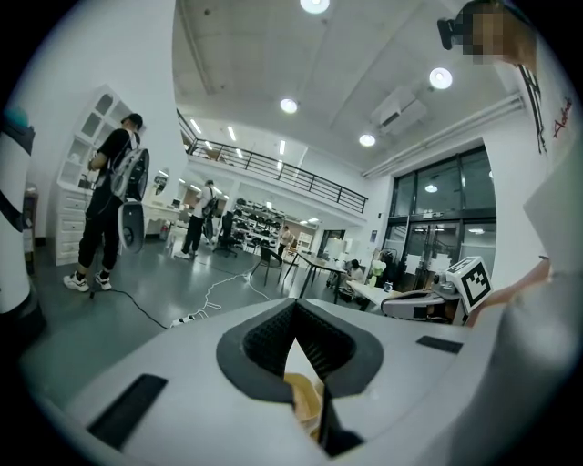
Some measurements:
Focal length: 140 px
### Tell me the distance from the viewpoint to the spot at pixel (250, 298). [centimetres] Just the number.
176.2

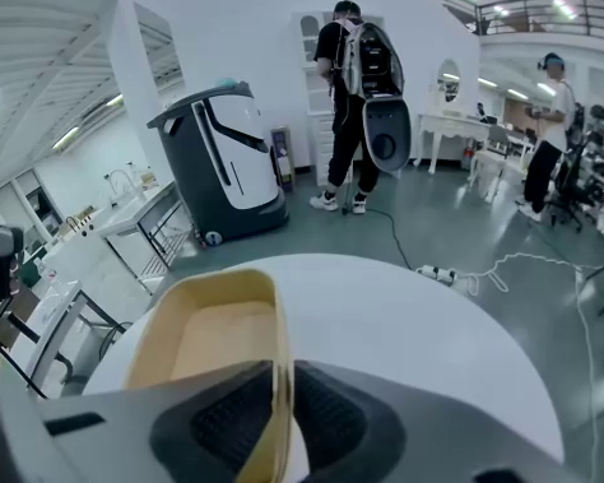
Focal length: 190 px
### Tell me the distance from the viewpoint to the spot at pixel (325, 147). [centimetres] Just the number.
188.6

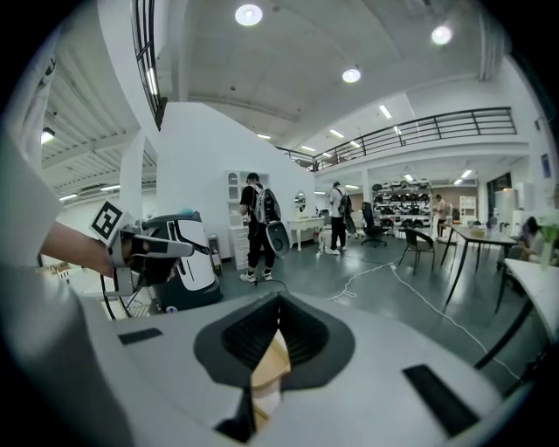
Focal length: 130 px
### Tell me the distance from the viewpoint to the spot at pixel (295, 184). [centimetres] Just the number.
337.8

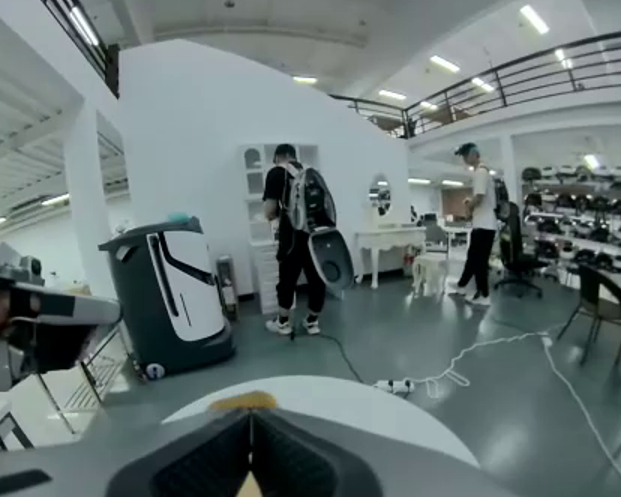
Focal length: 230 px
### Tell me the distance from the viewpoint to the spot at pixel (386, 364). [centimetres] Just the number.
141.7

